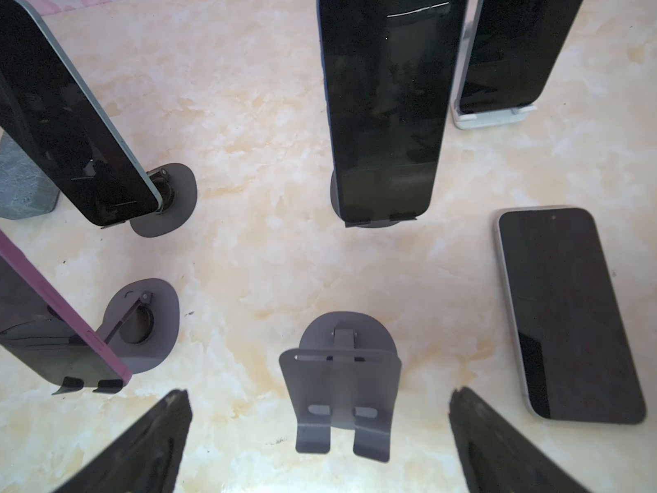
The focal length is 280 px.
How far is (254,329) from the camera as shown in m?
0.245

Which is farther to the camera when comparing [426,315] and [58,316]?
[426,315]

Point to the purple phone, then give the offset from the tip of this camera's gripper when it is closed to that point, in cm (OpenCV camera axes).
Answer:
(19, 298), offset (-17.1, -2.4, 5.3)

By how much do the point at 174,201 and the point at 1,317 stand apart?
0.167m

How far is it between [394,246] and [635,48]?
0.992 feet

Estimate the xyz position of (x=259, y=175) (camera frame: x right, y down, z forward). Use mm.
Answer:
(-75, -71, 295)

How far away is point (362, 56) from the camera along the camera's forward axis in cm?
14.6

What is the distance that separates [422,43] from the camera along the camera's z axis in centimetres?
14.3

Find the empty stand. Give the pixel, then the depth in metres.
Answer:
(341, 385), 0.146 metres

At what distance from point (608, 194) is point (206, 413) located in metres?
0.382

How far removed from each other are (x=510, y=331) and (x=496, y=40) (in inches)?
8.33

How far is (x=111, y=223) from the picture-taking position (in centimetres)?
24.7

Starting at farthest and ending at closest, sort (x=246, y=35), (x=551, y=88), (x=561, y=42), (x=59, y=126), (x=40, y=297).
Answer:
(x=246, y=35) → (x=551, y=88) → (x=561, y=42) → (x=59, y=126) → (x=40, y=297)

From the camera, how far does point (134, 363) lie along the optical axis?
0.247 m

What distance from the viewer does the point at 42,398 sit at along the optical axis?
24.8 centimetres

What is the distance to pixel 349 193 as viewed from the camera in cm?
20.8

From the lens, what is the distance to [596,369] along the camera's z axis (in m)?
0.200

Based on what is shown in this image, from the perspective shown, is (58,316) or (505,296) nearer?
(58,316)

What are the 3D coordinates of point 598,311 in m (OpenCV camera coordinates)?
(0.197, 0.044, 0.210)
